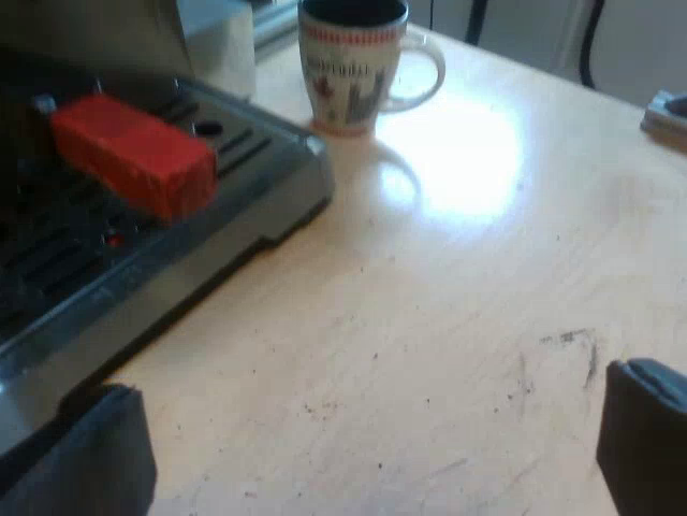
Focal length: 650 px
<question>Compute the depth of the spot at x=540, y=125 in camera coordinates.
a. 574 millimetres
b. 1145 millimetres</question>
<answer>a. 574 millimetres</answer>
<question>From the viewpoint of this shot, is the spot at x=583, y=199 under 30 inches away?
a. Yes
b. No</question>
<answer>a. Yes</answer>
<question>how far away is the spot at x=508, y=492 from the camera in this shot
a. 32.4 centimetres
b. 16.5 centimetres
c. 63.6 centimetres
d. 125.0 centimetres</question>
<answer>a. 32.4 centimetres</answer>
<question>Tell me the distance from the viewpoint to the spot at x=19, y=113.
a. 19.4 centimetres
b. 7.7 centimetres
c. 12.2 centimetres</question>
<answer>a. 19.4 centimetres</answer>
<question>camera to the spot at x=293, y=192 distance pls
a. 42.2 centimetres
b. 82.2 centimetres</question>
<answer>a. 42.2 centimetres</answer>
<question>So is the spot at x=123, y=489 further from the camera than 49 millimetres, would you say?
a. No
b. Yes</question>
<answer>b. Yes</answer>
